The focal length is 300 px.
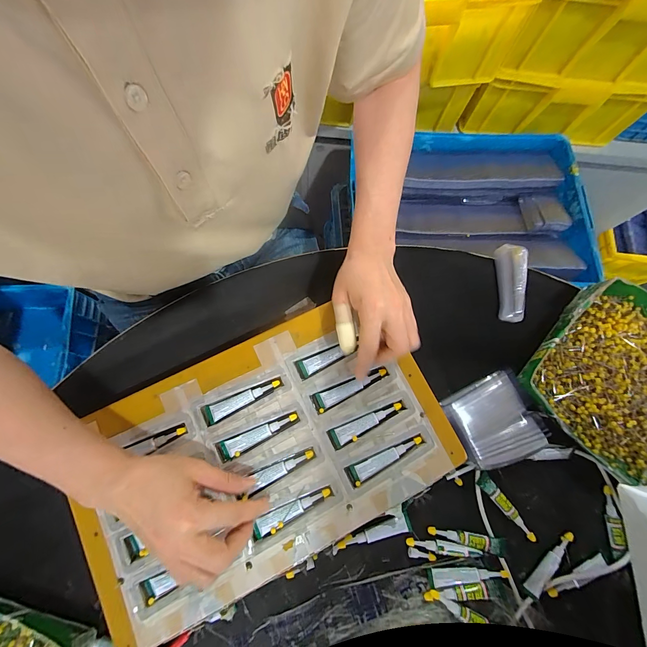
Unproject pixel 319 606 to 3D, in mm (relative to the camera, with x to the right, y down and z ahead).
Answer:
(-4, 310, 330)

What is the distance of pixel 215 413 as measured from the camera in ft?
1.078

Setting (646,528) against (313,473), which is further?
(313,473)

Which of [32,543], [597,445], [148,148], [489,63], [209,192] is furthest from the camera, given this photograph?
[489,63]

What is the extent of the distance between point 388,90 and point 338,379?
0.304 m

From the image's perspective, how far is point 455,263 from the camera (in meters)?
0.445

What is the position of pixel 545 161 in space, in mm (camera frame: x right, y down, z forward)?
(502, -367, 681)

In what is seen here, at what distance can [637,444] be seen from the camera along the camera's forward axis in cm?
37.7

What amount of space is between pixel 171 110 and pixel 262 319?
0.819 feet

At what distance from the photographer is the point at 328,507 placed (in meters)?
0.314

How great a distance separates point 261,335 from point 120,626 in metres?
0.302

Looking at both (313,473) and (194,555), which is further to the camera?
(313,473)

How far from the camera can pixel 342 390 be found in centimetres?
33.8

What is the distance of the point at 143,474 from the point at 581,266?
80.3cm

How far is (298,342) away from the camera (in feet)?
1.137

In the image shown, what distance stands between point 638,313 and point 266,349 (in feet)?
1.586

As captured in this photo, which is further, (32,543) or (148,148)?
(32,543)

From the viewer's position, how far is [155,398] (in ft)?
1.072

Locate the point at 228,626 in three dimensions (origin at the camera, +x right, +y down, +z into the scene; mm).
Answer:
(-101, 322, 320)

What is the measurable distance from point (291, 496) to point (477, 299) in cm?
34.8

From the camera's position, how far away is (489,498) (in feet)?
1.168

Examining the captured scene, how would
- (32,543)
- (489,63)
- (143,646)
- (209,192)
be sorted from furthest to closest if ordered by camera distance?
(489,63), (32,543), (143,646), (209,192)

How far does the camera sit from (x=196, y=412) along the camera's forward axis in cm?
32.5
